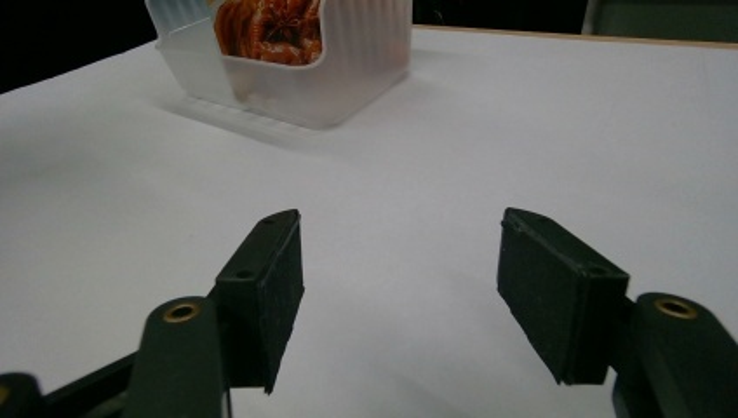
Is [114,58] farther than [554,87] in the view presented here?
Yes

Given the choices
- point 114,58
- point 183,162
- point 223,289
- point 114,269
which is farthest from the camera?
point 114,58

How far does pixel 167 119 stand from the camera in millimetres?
348

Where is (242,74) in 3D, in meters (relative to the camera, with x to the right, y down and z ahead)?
(-0.101, -0.108, 0.302)

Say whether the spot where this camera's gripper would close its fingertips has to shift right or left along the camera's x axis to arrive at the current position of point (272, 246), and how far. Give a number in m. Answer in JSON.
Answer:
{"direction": "left", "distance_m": 0.029}

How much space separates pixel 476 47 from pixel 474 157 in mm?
200

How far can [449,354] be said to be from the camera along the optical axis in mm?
146

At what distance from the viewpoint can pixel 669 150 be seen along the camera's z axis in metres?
0.22

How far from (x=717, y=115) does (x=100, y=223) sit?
1.316 ft

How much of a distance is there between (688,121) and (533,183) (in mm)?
123

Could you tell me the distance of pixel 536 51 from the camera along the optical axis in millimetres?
360

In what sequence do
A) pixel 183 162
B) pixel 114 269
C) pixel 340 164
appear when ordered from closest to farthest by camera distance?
pixel 114 269
pixel 340 164
pixel 183 162

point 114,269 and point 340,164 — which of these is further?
point 340,164

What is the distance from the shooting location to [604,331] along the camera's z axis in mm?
69

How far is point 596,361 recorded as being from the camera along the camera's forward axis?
71 millimetres

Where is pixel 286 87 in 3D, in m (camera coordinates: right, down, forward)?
(-0.061, -0.089, 0.280)

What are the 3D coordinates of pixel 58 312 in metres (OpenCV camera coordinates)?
(-0.153, 0.051, 0.185)

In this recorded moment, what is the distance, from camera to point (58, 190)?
27.4 cm

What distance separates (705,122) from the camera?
239mm

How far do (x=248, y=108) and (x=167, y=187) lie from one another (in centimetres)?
10.7

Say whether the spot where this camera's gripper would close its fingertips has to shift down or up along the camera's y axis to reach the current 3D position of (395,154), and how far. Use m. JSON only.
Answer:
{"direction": "up", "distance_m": 0.043}

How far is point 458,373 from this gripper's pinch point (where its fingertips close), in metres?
0.07

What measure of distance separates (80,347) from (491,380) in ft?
0.58

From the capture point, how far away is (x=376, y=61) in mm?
305

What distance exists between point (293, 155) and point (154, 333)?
21.8 cm

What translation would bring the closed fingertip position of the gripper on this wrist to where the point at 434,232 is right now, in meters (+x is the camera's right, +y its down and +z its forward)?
(0.025, 0.006, 0.084)

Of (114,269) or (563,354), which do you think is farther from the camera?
(114,269)
